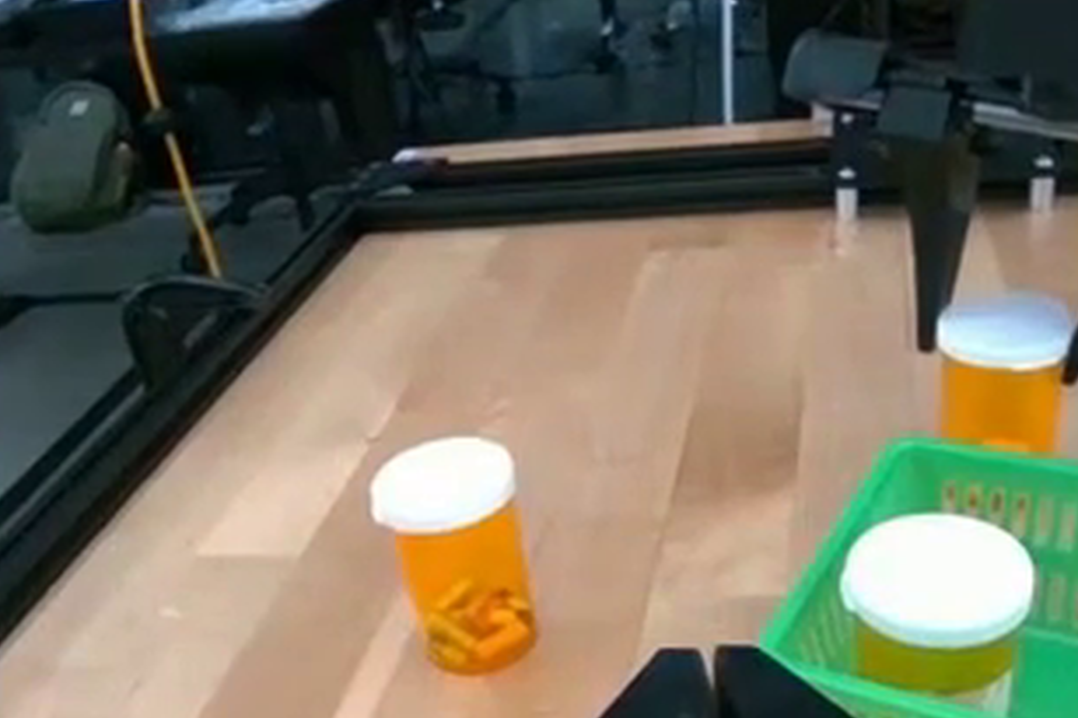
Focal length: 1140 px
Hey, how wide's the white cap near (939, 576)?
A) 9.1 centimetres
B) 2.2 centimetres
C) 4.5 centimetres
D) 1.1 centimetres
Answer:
C) 4.5 centimetres
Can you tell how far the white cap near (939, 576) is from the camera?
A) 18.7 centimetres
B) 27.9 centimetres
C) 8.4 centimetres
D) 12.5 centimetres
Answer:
B) 27.9 centimetres
